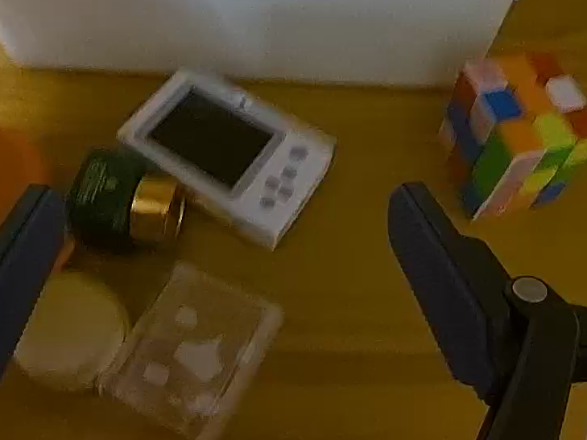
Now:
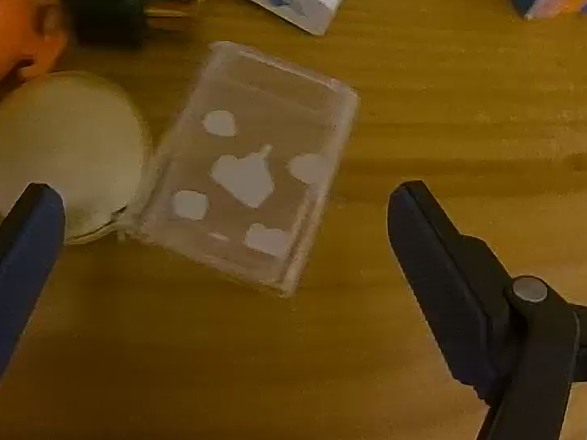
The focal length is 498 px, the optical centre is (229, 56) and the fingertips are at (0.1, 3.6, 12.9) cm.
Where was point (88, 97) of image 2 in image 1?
[84, 291]
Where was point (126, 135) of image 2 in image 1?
[111, 321]
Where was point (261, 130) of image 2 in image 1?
[216, 324]
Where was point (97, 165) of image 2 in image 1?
[86, 340]
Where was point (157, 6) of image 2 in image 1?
[139, 230]
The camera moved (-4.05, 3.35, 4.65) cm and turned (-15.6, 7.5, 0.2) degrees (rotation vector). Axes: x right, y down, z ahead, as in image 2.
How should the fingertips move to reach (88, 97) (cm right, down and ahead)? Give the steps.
In image 1: (84, 291)
Lens distortion: too large to triangulate
Depth by eye ≈ 14.4 cm
Right of the camera = (x - centre x) · depth / focal length = (88 - 229) · 14.4 / 498 = -4.1 cm
Down from the camera = (y - centre y) · depth / focal length = (97 - 56) · 14.4 / 498 = 1.2 cm
Offset = (right, down, depth) - fingertips = (-4.1, 1.2, 14.4) - (0.1, 3.6, 12.9) = (-4.2, -2.4, 1.5) cm
Between the fingers? no
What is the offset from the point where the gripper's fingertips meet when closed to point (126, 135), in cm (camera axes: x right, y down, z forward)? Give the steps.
In image 1: (111, 321)
Lens distortion: too large to triangulate
Depth by eye ≈ 13.8 cm
Right of the camera = (x - centre x) · depth / focal length = (126 - 229) · 13.8 / 498 = -2.9 cm
Down from the camera = (y - centre y) · depth / focal length = (135 - 56) · 13.8 / 498 = 2.2 cm
Offset = (right, down, depth) - fingertips = (-2.9, 2.2, 13.8) - (0.1, 3.6, 12.9) = (-3.0, -1.4, 0.9) cm
Between the fingers? maybe
